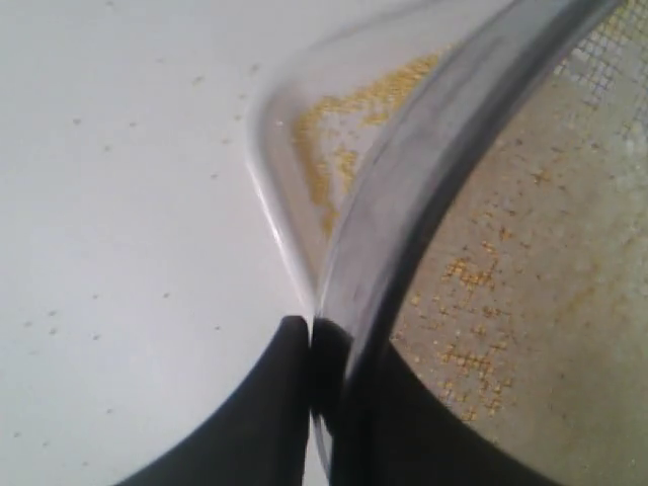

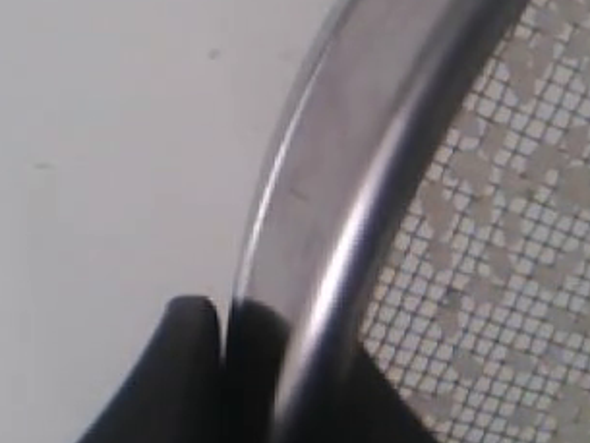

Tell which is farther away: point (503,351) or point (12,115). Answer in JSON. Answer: {"answer": "point (12,115)"}
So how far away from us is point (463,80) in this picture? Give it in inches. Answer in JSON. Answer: {"answer_in": 2.9}
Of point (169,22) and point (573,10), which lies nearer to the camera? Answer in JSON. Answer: {"answer": "point (573,10)"}
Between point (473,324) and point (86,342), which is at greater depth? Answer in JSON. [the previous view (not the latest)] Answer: {"answer": "point (86,342)"}
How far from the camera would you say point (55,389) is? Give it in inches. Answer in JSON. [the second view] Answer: {"answer_in": 9.8}
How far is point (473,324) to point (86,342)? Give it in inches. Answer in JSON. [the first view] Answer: {"answer_in": 5.9}
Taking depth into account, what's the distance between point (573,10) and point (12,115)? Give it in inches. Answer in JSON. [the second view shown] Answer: {"answer_in": 6.6}
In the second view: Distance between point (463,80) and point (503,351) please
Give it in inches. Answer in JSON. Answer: {"answer_in": 2.6}
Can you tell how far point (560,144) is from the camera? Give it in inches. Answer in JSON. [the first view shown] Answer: {"answer_in": 4.9}
